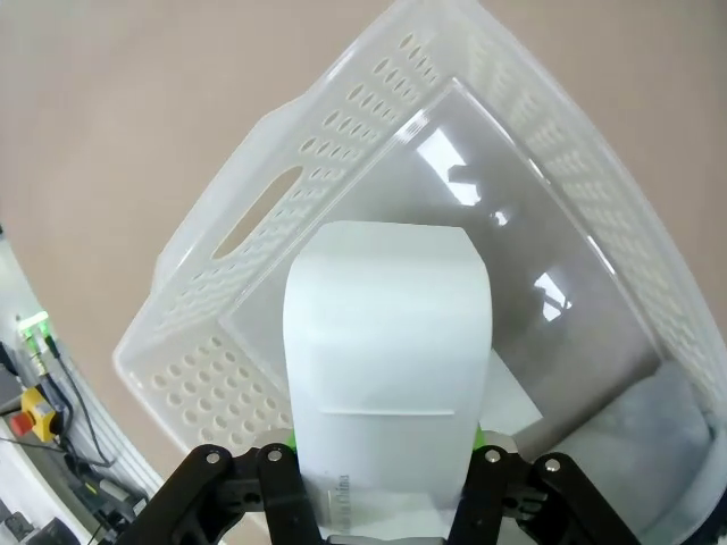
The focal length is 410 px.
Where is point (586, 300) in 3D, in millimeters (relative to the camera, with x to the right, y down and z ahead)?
(108, 9, 180)

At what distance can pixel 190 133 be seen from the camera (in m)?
0.218

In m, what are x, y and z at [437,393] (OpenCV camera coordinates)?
(0.015, 0.023, 0.082)

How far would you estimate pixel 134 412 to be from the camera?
0.963ft

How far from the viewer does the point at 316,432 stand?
0.285ft

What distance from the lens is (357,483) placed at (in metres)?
0.091

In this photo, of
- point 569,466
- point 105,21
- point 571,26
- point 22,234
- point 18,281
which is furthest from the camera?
point 18,281

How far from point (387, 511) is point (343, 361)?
0.047 metres

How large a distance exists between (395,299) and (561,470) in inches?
2.49

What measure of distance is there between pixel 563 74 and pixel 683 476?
0.184 metres

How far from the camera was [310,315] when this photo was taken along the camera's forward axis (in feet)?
0.259

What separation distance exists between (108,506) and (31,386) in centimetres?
27.6

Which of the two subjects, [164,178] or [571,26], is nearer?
[571,26]

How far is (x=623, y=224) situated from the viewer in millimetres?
117

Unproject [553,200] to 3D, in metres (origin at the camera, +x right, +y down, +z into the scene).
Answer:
(0.088, -0.038, 0.174)

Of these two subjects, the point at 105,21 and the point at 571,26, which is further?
the point at 105,21

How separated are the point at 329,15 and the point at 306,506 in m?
0.211

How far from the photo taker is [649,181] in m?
0.158

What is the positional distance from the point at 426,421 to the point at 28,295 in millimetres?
574

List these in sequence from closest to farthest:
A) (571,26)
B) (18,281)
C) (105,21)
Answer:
(571,26)
(105,21)
(18,281)

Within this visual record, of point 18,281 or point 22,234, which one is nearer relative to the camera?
point 22,234

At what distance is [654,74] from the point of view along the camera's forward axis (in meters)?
0.144

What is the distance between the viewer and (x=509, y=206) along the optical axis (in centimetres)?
18.1
